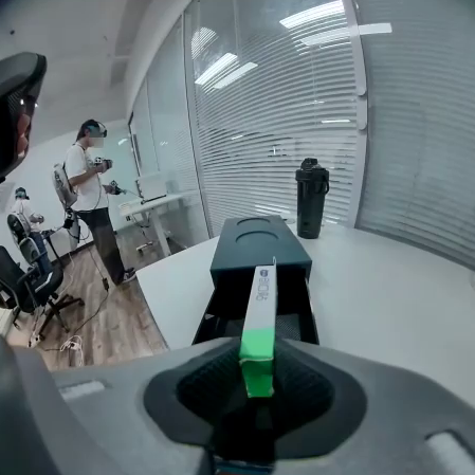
width (the black bottle): 0.069 m
true distance the black bottle at pixel (309, 200) to the package at pixel (260, 311): 0.357 m
farther of the package and the black bottle: the black bottle
the container depth: 0.288 m
